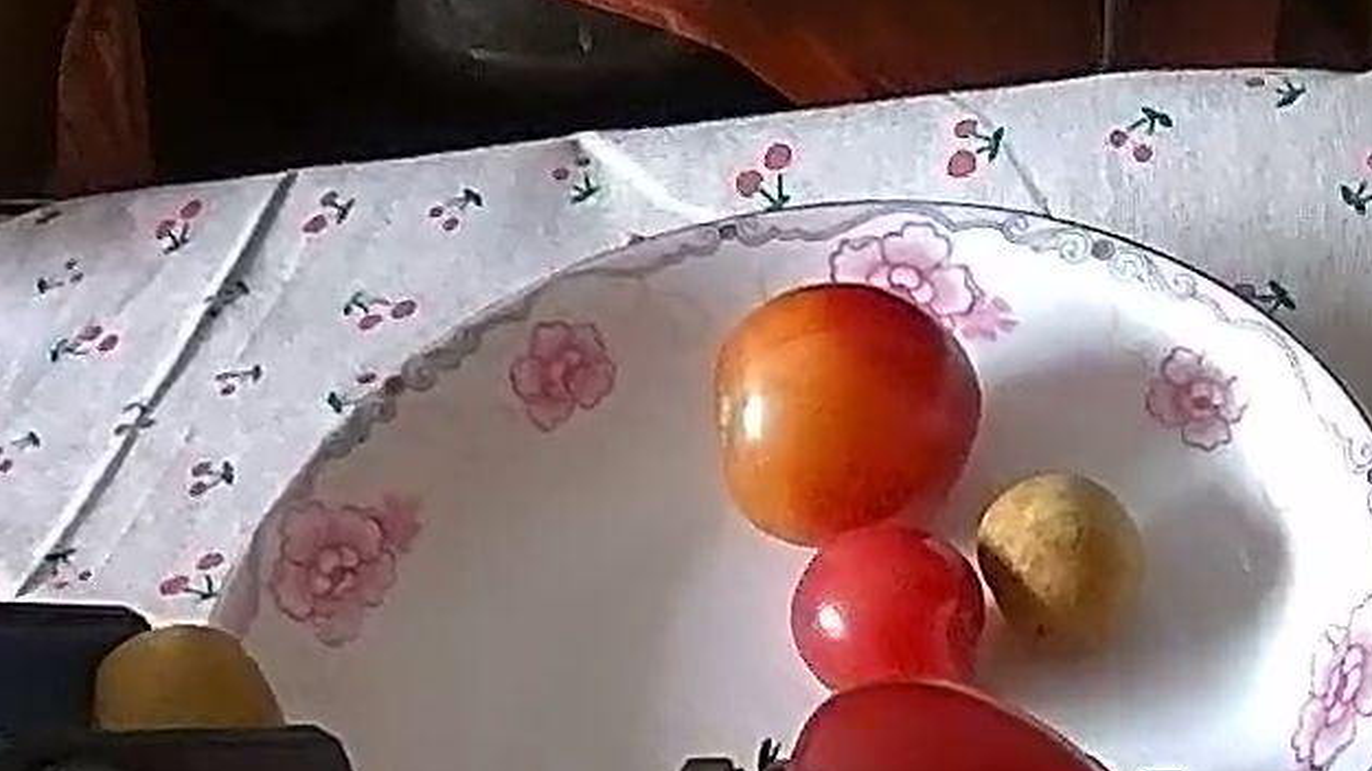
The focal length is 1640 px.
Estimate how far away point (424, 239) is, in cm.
36.4
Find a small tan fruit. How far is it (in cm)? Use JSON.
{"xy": [1059, 557], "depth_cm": 23.6}
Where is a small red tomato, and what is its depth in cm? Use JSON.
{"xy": [890, 607], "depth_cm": 23.5}
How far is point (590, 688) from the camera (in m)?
0.256
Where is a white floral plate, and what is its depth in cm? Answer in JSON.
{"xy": [474, 487], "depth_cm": 27.8}
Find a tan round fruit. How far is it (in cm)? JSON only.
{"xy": [183, 673], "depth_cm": 17.3}
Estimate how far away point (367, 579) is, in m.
0.262
